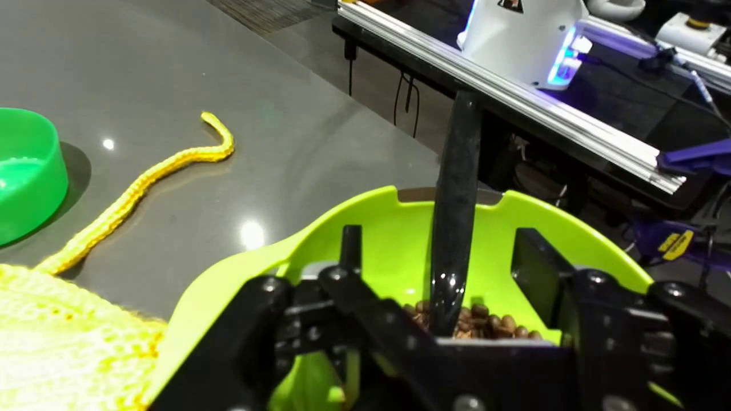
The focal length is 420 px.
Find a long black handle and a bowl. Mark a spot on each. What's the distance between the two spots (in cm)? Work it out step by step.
Long black handle: pixel (455, 200), depth ≈ 22.5 cm
Bowl: pixel (34, 178), depth ≈ 28.6 cm
Difference in the image plane ≈ 27.4 cm
Depth difference = 28.6 − 22.5 = 6.1 cm
Straight-line distance = √(difference in the image plane² + depth difference²) = √(27.4² + 6.1²) = 28.1 cm
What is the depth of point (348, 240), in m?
0.147
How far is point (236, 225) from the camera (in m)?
0.323
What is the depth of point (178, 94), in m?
0.430
